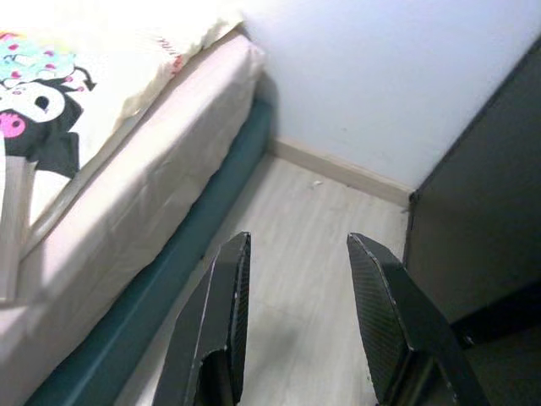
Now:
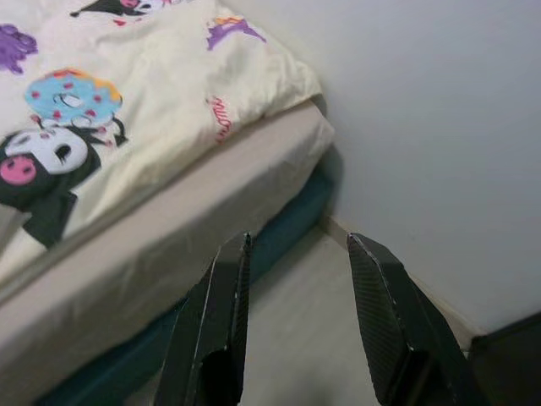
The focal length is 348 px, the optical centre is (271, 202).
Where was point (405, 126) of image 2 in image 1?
[321, 31]
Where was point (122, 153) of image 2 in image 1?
[97, 94]
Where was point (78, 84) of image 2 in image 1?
[22, 44]
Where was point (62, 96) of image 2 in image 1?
[13, 56]
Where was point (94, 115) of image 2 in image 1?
[54, 67]
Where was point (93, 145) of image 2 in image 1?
[67, 92]
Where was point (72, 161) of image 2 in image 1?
[54, 108]
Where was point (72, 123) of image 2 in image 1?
[37, 77]
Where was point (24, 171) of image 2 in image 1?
[13, 125]
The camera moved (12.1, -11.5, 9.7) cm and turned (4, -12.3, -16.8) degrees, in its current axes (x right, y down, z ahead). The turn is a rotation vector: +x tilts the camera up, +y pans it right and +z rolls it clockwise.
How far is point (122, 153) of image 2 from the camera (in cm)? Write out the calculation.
Match in image 1: (97, 94)
Lens distortion: small
Corrected for the turn = (97, 94) rotated by (-4, 12.3, 16.8) degrees = (215, 95)
Disparity in x = 215 − 122 = 93 px
Pixels from centre = 215 − 271 = -56 px
Depth = (focal length × move right − pixels from centre × move ahead) / disparity = (348 × 12.1 − (-56) × 9.7) / 93 = (4210.8 − (-543.2)) / 93 = 4754 / 93 = 51.1 cm
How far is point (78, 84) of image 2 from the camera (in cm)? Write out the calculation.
Match in image 1: (22, 44)
Lens distortion: small
Corrected for the turn = (22, 44) rotated by (-4, 12.3, 16.8) degrees = (169, 40)
Disparity in x = 169 − 78 = 91 px
Pixels from centre = 169 − 271 = -102 px
Depth = (focal length × move right − pixels from centre × move ahead) / disparity = (348 × 12.1 − (-102) × 9.7) / 91 = (4210.8 − (-989.4)) / 91 = 5200.2 / 91 = 57.1 cm
